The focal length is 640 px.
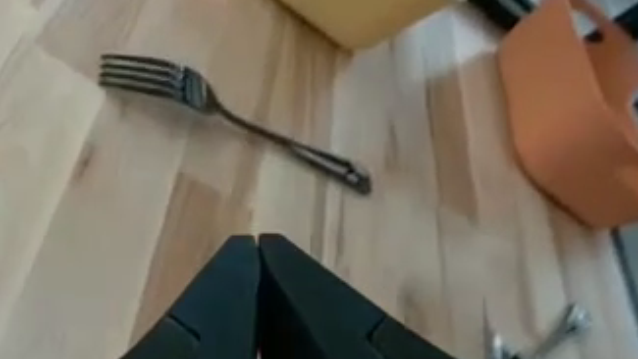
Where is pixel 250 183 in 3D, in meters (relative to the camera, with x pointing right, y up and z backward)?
(-0.035, -0.002, -0.314)

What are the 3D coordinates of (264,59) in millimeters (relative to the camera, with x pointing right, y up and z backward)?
(-33, 71, -373)

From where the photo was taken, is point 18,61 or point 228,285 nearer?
point 228,285

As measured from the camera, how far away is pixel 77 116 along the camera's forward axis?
258mm

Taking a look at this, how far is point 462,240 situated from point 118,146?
0.795 feet

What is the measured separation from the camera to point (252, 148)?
327 mm

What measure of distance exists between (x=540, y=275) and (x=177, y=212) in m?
0.296

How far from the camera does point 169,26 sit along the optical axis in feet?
1.077

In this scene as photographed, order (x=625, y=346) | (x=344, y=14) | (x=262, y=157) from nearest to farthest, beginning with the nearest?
(x=262, y=157), (x=344, y=14), (x=625, y=346)

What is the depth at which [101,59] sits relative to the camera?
282 millimetres

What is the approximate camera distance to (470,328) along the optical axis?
382mm

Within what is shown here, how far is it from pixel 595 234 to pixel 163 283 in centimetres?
43.4

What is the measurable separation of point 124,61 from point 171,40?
4.4cm

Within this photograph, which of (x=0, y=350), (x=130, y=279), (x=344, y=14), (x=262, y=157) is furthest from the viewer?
(x=344, y=14)

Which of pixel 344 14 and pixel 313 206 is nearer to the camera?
pixel 313 206

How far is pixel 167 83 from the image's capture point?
29.2cm

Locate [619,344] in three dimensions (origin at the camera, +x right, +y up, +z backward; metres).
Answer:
(0.211, -0.117, -0.503)

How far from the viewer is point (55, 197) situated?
233mm

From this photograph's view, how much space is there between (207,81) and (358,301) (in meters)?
0.264

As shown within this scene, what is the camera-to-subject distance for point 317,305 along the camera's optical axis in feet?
0.261

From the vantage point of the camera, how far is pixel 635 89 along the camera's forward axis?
652mm

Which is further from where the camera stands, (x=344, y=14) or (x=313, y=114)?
(x=344, y=14)

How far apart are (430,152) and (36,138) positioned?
286 millimetres
